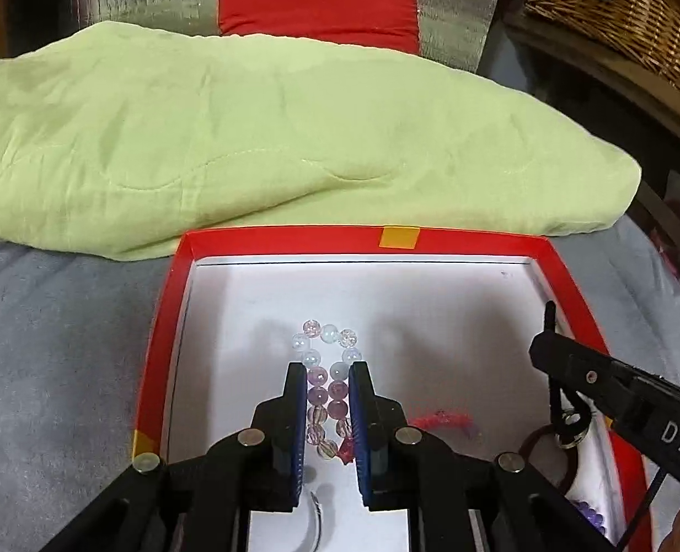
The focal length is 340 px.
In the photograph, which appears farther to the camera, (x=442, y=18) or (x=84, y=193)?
(x=442, y=18)

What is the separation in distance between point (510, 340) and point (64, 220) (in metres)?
0.295

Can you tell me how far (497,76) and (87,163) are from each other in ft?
3.125

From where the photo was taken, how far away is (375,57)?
282mm

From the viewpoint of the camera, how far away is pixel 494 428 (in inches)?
6.13

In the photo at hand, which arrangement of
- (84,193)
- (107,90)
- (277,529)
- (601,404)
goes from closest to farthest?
1. (601,404)
2. (277,529)
3. (84,193)
4. (107,90)

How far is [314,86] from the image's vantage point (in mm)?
228

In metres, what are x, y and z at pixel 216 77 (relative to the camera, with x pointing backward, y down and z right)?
(-0.226, -0.161, -0.097)

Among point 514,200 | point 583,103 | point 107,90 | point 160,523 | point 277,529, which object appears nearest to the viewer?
point 160,523

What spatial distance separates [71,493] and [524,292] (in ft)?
1.023

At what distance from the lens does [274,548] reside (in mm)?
108

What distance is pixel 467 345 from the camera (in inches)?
7.45

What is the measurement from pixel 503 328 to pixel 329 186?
0.486 feet

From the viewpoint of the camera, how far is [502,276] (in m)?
0.230

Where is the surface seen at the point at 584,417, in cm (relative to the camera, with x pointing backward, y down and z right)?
(-10.5, 5.8, 10.3)

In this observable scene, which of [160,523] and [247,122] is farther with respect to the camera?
[247,122]

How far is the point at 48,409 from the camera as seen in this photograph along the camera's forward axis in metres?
0.126

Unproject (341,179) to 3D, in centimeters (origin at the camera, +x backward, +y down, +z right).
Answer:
(-22.0, -6.4, 0.1)

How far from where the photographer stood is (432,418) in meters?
0.154

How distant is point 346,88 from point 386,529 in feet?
0.933

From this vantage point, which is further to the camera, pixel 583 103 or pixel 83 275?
pixel 583 103

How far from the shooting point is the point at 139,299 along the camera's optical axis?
18.7 centimetres

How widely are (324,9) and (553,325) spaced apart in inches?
25.59
